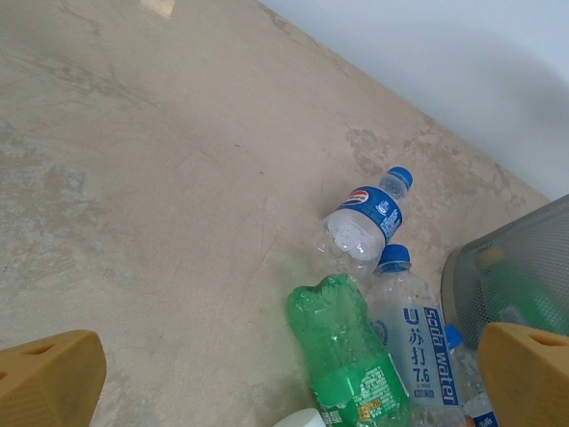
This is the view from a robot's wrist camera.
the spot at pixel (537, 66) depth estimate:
51.6 centimetres
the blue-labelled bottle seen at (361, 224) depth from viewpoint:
32.5 centimetres
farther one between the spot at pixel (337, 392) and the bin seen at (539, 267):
the bin seen at (539, 267)
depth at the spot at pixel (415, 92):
58.1 centimetres
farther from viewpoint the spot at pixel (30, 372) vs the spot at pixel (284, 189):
the spot at pixel (284, 189)
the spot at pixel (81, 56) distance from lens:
31.4 centimetres
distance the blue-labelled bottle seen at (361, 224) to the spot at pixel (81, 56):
27.8 centimetres
